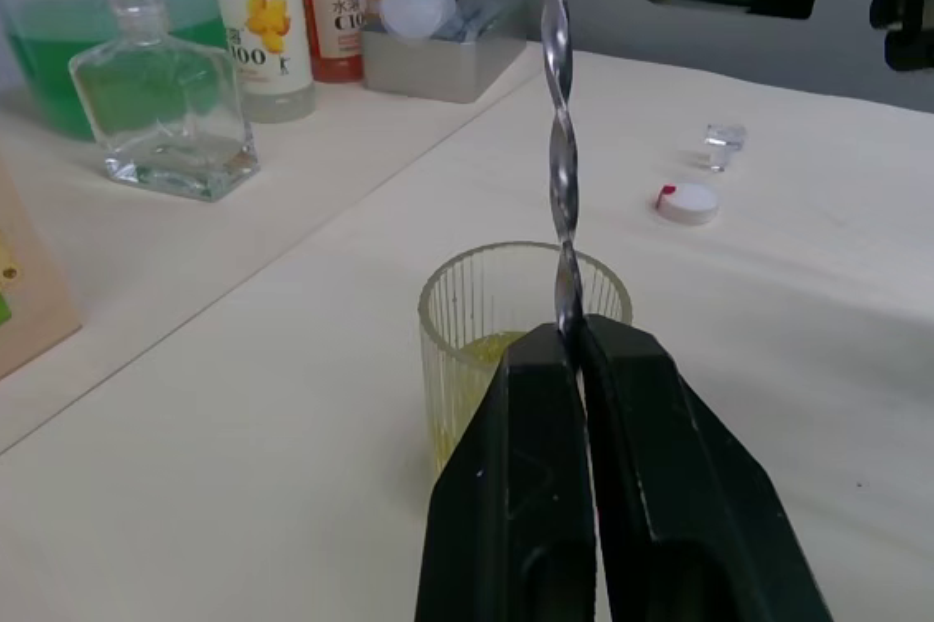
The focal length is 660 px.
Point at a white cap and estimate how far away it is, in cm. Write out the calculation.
Position in the image: (687, 203)
Edge pixels: (655, 204), (717, 204)
Span in the image = 717 - 655 = 62 px
Real span ≈ 4.0 cm
Depth = focal length * real span / span in the image = 660 * 4.0 / 62 = 42.6 cm
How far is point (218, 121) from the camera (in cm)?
41.6
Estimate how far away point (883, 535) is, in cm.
24.4
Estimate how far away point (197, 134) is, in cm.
40.4
